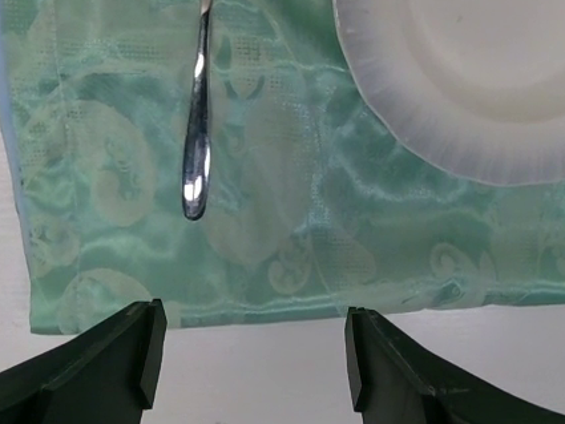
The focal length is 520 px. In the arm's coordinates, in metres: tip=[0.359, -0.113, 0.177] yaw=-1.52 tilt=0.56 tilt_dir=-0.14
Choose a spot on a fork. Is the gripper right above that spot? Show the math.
Fork: at (197, 157)
Going straight down, the gripper lands at: (231, 195)
Offset right in the image ≈ -0.018 m
Offset up in the image ≈ 0.022 m
Image right, in the arm's axes = (cos(yaw), sin(yaw)) = (cos(-1.52), sin(-1.52)) = (0.051, -0.999)
Image up, in the arm's axes = (-sin(yaw), cos(yaw)) = (0.999, 0.051)
Move = offset right * image right + offset up * image up = -0.018 * (0.051, -0.999) + 0.022 * (0.999, 0.051) = (0.021, 0.019) m
Target = tip + move = (0.359, -0.113) + (0.021, 0.019) = (0.380, -0.094) m
Length of the move = sqrt(0.021^2 + 0.019^2) = 0.028 m
Lined up (within 0.02 m)? 0.028 >= 0.02, so no
